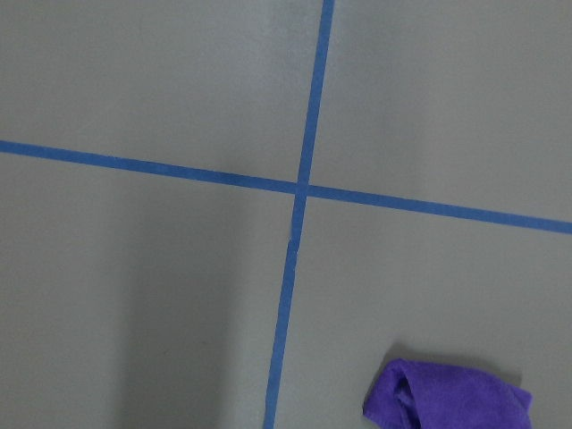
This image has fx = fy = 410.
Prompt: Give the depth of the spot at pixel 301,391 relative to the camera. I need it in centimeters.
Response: 34.6 cm

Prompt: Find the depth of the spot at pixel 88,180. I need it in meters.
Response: 0.351 m

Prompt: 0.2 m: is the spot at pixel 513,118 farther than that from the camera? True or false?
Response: true

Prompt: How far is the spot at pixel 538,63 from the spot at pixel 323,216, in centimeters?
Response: 23.5 cm

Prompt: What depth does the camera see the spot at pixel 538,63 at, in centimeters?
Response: 36.4 cm

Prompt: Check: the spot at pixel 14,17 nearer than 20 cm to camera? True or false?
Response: false

